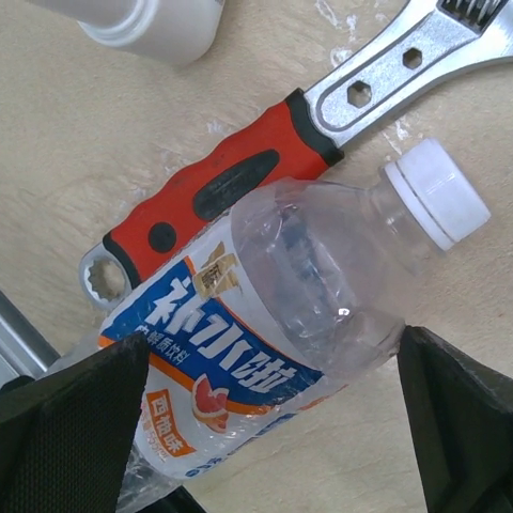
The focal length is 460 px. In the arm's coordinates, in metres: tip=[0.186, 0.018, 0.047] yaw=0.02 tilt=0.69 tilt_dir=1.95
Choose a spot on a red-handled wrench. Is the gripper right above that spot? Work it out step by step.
Red-handled wrench: at (275, 150)
Where the gripper would land: (283, 334)
Offset right in the image ~ -0.013 m
Offset up in the image ~ 0.058 m
Image right, in the arm's axes = (cos(yaw), sin(yaw)) = (cos(0.02), sin(0.02)) = (1.000, 0.020)
Image up, in the arm's axes = (-sin(yaw), cos(yaw)) = (-0.020, 1.000)
Move = offset right * image right + offset up * image up = -0.013 * (1.000, 0.020) + 0.058 * (-0.020, 1.000) = (-0.014, 0.058) m
New position = tip + move = (0.186, 0.018) + (-0.014, 0.058) = (0.172, 0.076) m
Distance to move = sqrt((-0.014)**2 + 0.058**2) = 0.060 m
Lined up (within 0.02 m)? 0.060 >= 0.02, so no
